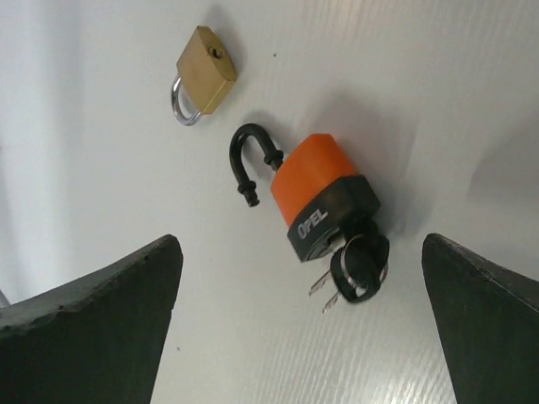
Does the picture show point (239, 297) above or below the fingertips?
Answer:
below
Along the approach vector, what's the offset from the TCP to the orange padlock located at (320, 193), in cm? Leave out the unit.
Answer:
2.6
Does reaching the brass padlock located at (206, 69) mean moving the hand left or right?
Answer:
left
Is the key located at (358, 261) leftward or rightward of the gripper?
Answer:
right
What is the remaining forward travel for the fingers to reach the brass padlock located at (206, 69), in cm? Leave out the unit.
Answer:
10.8
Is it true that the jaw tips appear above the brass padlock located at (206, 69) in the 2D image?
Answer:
no
